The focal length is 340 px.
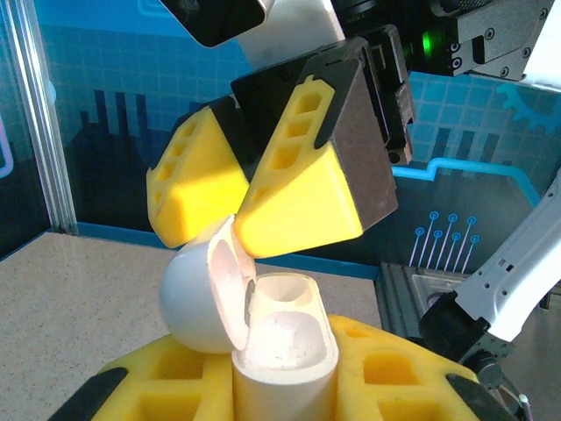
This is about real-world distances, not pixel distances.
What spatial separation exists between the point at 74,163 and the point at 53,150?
0.157 feet

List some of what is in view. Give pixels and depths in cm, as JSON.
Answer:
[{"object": "white charging case", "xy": [284, 351], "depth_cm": 6.5}]

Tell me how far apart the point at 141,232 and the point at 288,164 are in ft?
2.455

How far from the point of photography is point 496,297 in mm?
355

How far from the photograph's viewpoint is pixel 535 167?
61.2 cm

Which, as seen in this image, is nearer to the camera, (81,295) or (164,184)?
(164,184)

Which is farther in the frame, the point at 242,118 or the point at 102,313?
the point at 102,313

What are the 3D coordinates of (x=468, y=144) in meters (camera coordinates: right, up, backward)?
(0.339, 0.118, -0.610)

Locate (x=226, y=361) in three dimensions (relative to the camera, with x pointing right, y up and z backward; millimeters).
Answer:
(-10, -29, -66)

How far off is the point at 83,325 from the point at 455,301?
51.7 centimetres

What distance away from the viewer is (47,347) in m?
0.470

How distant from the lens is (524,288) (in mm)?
344

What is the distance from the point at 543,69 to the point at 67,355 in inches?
23.67

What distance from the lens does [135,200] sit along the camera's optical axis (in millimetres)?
758

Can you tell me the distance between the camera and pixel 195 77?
62.8 centimetres

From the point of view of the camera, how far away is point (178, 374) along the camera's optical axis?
6.8 cm

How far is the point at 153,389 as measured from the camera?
0.186 ft

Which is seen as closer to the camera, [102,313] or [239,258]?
[239,258]
